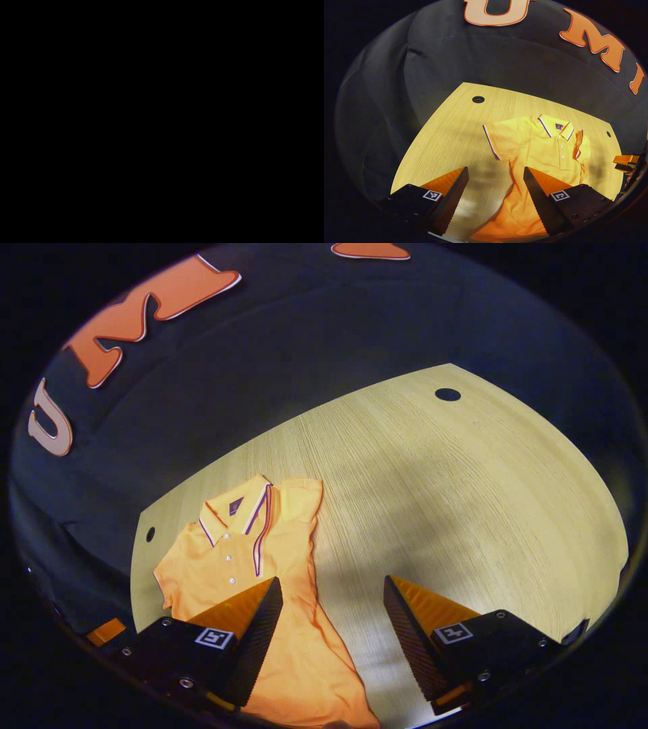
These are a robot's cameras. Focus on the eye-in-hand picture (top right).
closer to camera (pixel (528, 132) vs pixel (465, 90)): Pixel (528, 132).
estimated depth of the wooden table at (454, 135): 32.4 cm.
the orange polo shirt at (543, 148) or pixel (476, 57) nearer camera: The orange polo shirt at (543, 148).
lens-to-pixel (566, 116) distance: 40.3 cm.
measured depth of pixel (490, 126): 35.1 cm.
depth to pixel (470, 50): 36.8 cm.
